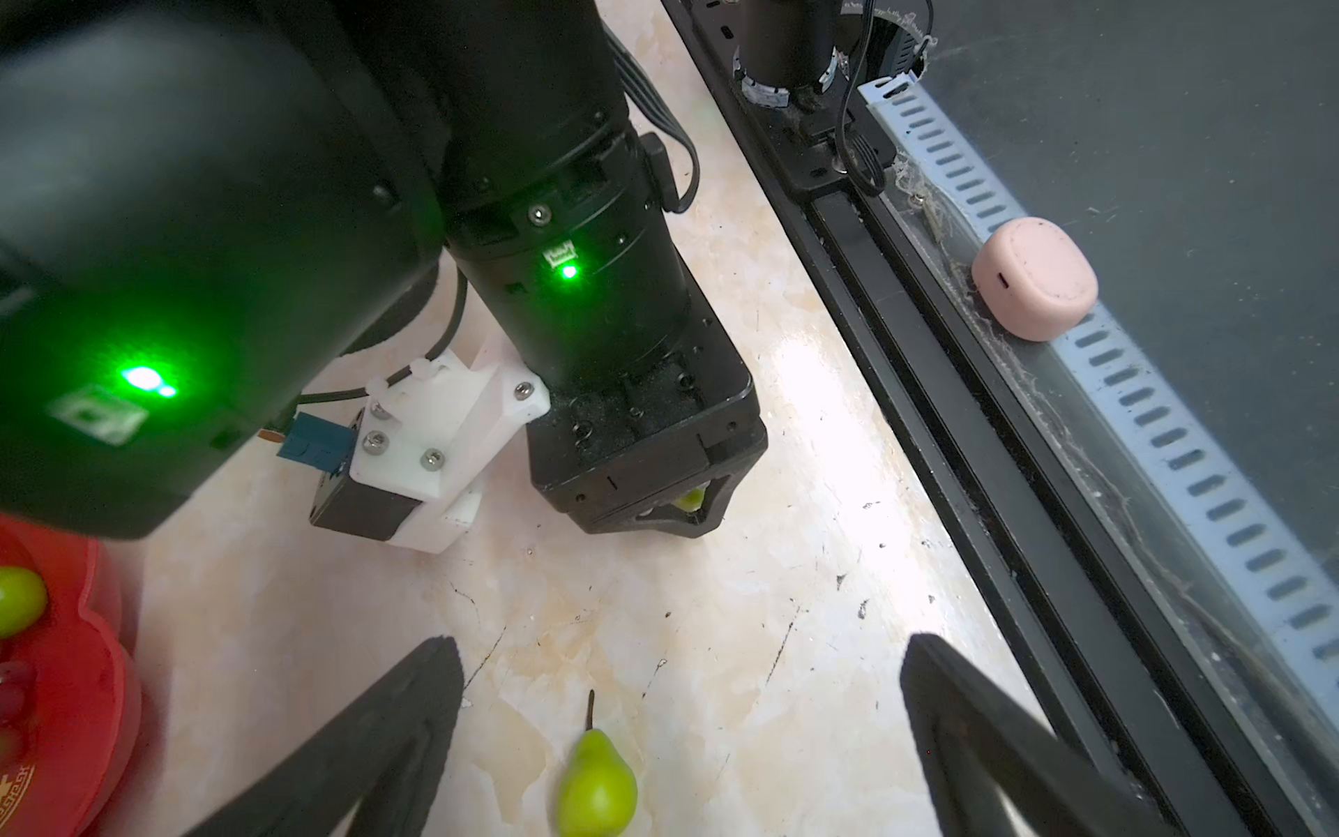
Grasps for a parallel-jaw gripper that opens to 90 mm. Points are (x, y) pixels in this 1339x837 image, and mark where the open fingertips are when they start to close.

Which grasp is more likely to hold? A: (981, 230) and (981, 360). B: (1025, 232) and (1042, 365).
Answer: B

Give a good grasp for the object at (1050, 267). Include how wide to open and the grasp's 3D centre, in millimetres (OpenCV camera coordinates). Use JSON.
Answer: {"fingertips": [[942, 257], [1101, 329]], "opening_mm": 83, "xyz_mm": [183, -52, 250]}

